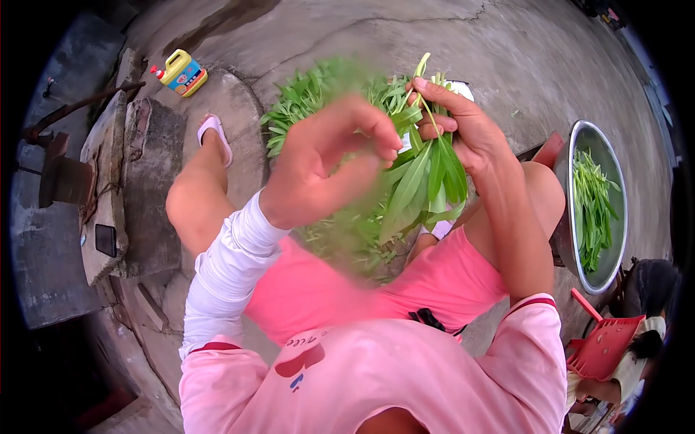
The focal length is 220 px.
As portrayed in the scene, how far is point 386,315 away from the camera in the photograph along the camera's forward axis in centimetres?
35.9

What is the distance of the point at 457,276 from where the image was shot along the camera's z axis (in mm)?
320

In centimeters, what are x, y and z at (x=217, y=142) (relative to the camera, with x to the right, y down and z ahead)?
(-38.4, -22.1, 53.6)

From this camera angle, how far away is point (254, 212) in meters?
0.175

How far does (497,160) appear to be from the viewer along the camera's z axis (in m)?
0.175

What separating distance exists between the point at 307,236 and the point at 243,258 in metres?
0.460

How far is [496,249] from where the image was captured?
242mm

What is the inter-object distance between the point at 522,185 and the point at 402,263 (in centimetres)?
49.1

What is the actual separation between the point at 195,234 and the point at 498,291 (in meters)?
0.462

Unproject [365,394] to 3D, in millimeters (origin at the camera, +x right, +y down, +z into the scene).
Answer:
(17, 179, 173)

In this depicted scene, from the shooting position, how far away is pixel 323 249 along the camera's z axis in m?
0.650

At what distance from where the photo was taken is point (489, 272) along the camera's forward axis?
0.945 feet

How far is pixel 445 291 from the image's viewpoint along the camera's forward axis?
33.1 cm

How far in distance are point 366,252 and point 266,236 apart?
0.480 metres

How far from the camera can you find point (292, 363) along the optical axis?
0.777 feet

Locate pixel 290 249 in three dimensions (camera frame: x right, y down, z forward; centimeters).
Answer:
(-10.1, 5.6, 37.7)
